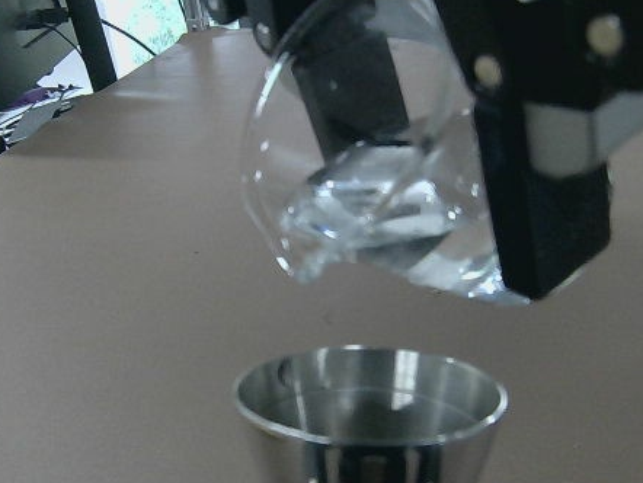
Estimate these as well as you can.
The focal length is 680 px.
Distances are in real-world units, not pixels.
* **dist point 198,92 to point 149,377:** 0.61m
* **point 137,194-point 355,168 closer to camera:** point 355,168
* **point 198,92 range from camera:** 0.95m
